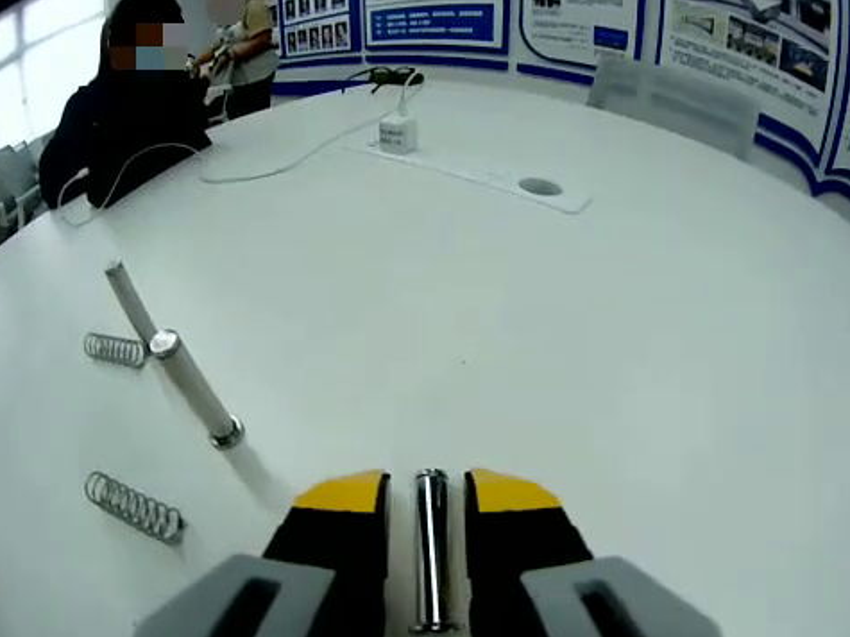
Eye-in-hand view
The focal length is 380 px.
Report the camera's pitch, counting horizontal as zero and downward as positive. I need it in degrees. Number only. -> 43
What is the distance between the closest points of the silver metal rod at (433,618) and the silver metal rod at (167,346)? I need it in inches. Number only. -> 2.9
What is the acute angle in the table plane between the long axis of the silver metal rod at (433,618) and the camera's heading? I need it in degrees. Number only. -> 1
